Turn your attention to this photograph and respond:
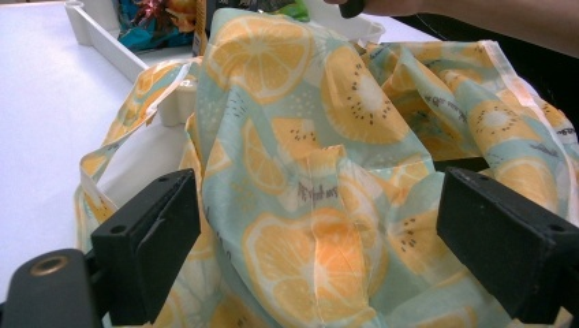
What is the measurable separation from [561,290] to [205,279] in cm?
9.1

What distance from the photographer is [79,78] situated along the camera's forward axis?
0.261 metres

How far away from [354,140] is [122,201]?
0.147 metres

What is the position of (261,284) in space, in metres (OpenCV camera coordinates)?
(-0.009, 0.040, 0.097)

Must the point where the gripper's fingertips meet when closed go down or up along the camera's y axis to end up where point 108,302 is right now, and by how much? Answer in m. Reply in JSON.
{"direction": "down", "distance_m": 0.020}

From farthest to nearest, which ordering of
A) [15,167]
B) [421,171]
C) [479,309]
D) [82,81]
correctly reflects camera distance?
1. [82,81]
2. [15,167]
3. [421,171]
4. [479,309]

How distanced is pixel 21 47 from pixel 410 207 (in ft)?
1.200

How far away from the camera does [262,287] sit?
97 mm

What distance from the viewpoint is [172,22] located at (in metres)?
0.296

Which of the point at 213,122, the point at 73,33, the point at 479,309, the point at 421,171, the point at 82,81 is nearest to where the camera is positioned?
the point at 479,309

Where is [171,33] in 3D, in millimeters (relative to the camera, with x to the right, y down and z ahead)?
(-122, -135, 304)

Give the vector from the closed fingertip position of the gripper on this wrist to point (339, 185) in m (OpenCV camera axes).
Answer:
(0.011, 0.001, 0.009)

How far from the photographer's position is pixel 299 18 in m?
0.450

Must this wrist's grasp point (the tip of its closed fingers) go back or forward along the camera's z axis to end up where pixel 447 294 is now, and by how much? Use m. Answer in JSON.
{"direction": "back", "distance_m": 0.026}

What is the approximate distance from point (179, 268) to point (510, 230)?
3.22 inches

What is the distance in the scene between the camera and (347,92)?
0.138 metres

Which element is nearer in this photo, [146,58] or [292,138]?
[292,138]

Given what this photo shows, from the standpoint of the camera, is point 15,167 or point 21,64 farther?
point 21,64

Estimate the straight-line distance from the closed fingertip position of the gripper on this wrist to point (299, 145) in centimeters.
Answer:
2.5

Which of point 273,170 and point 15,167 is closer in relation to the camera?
point 273,170

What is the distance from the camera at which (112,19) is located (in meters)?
0.321

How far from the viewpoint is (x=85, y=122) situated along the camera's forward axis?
0.226 metres

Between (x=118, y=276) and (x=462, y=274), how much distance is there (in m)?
0.093

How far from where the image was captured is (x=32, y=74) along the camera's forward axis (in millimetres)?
254

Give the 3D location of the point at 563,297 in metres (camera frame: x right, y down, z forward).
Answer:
(0.056, 0.027, 0.061)

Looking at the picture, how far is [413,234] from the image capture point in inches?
4.14

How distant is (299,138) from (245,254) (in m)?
0.058
